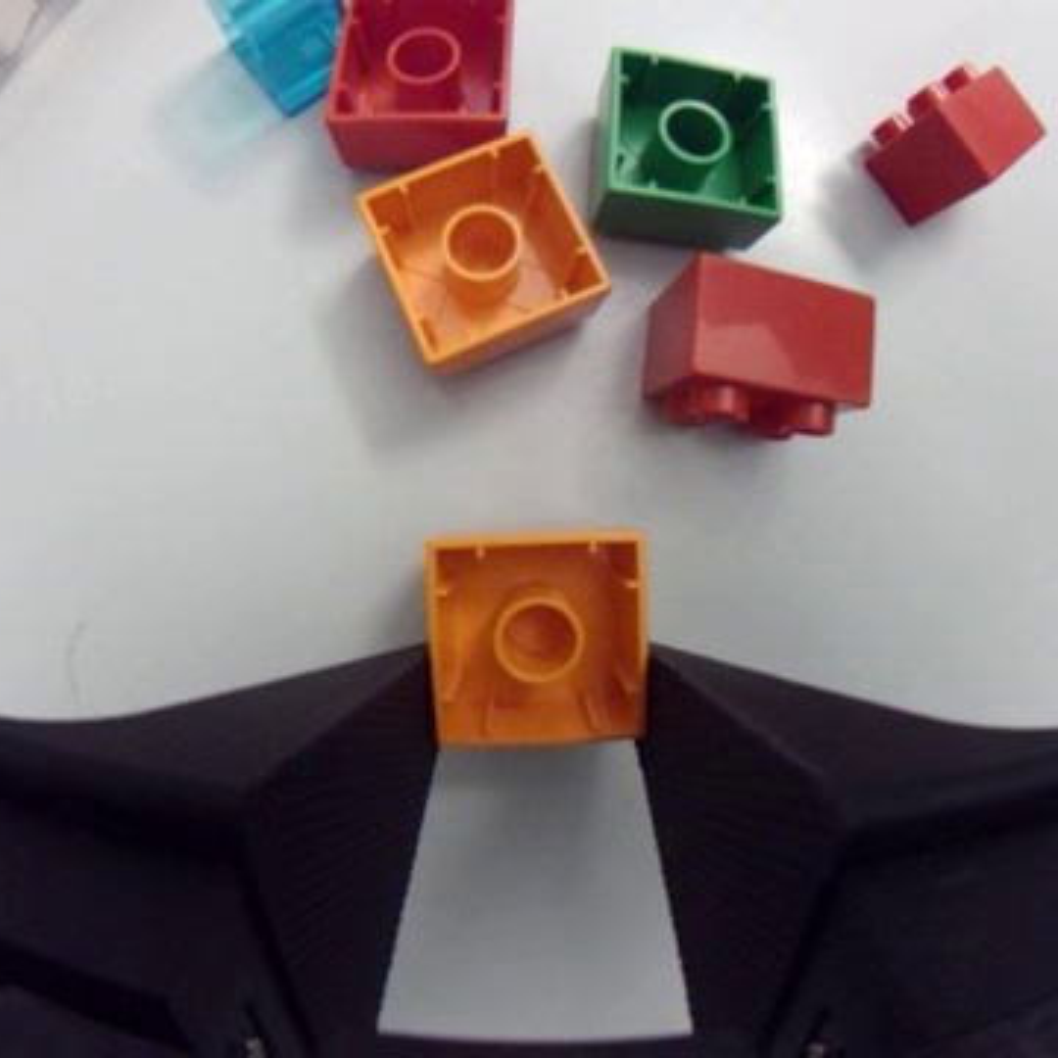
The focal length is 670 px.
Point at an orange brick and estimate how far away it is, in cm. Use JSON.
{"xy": [539, 636], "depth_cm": 10.0}
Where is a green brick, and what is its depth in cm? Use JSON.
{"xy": [686, 145], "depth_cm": 11.3}
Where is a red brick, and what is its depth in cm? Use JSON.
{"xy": [759, 336], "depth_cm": 9.5}
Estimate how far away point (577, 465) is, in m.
0.12
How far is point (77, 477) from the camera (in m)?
0.12
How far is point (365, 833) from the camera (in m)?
0.06
